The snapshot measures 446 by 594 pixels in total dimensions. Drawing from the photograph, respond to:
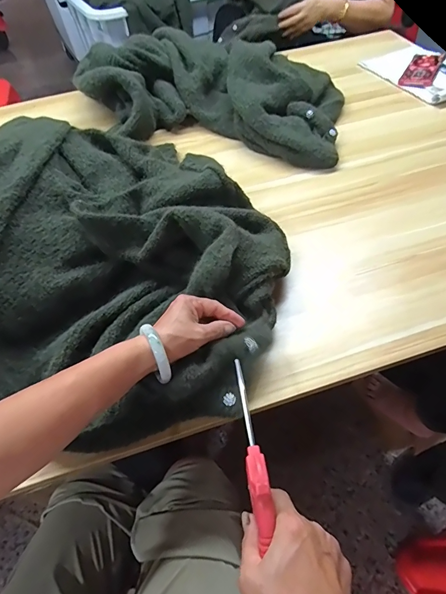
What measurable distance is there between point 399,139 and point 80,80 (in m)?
0.728

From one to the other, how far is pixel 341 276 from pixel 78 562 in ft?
1.760

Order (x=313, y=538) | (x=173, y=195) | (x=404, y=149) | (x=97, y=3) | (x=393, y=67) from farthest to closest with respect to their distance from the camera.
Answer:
(x=97, y=3)
(x=393, y=67)
(x=404, y=149)
(x=173, y=195)
(x=313, y=538)

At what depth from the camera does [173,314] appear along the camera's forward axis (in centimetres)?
42.0

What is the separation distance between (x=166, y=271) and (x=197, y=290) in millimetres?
82

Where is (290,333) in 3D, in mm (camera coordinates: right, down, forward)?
(93, 50, 505)

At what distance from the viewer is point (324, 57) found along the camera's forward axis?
103.2 centimetres

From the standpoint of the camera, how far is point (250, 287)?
0.489 m

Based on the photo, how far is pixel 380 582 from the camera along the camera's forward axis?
884 mm

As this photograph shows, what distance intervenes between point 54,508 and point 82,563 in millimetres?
91

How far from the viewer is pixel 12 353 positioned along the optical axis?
1.576 ft

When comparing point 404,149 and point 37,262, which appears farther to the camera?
point 404,149

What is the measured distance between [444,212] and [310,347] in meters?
0.367

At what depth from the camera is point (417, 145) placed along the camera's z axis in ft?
2.475

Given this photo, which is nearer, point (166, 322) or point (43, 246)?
point (166, 322)

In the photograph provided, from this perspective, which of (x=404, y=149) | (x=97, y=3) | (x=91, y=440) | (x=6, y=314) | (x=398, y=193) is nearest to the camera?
(x=91, y=440)

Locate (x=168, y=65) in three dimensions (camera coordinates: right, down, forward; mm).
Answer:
(-124, -526, 830)

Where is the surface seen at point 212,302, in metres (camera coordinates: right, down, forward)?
(-0.013, 0.007, 0.451)

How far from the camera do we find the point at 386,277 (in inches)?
21.82

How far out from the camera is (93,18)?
1250 mm

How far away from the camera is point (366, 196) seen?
0.676 metres

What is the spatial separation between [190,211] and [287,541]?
391 mm
